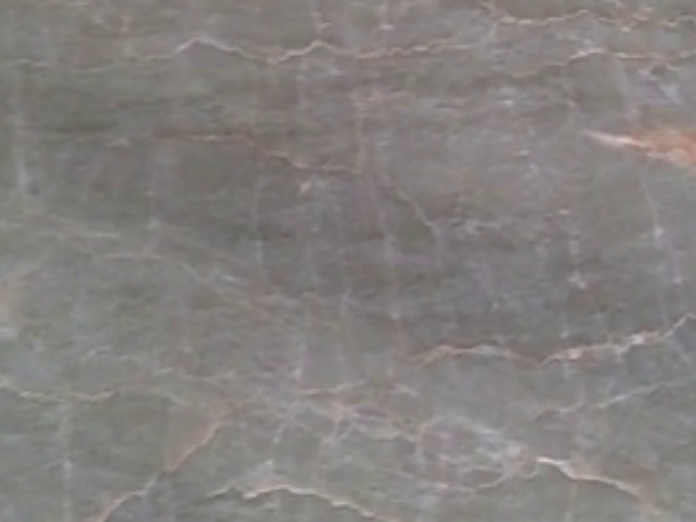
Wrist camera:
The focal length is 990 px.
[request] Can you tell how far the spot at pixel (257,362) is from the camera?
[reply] 0.209 meters.
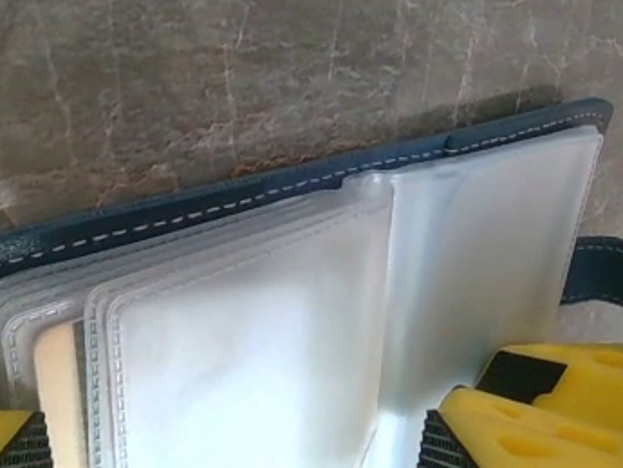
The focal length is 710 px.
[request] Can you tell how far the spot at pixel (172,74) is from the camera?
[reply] 0.096 meters.
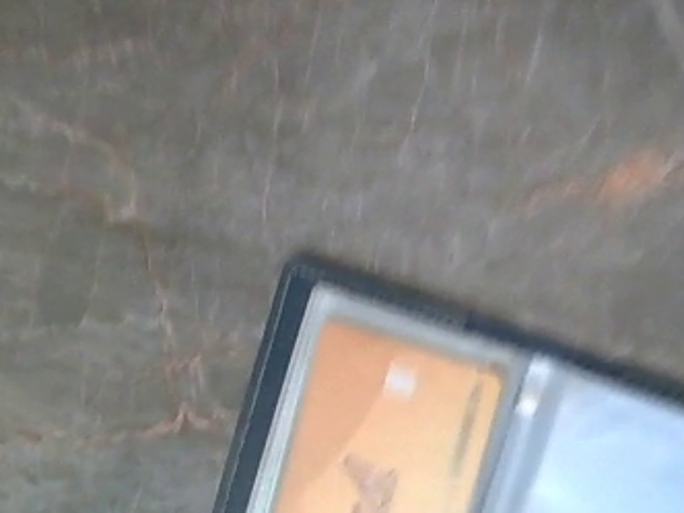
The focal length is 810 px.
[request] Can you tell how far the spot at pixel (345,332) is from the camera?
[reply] 0.229 meters.
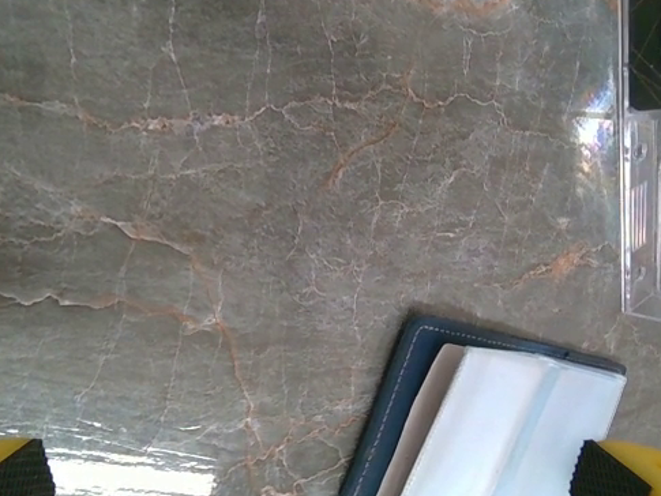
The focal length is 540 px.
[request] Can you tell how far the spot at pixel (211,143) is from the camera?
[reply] 0.134 meters.
